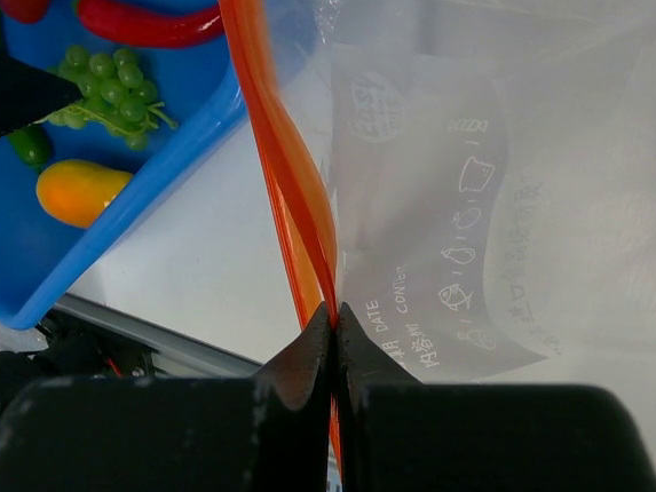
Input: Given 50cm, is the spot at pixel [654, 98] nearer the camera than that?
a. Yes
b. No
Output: a. Yes
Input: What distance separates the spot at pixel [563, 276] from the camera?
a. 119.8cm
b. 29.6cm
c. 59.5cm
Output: b. 29.6cm
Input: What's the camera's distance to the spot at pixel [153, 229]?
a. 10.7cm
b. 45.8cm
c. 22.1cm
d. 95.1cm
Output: b. 45.8cm
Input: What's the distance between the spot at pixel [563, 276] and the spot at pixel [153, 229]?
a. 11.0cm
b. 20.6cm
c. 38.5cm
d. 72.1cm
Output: c. 38.5cm
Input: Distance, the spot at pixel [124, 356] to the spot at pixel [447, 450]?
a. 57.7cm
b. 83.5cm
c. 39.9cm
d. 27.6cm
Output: a. 57.7cm
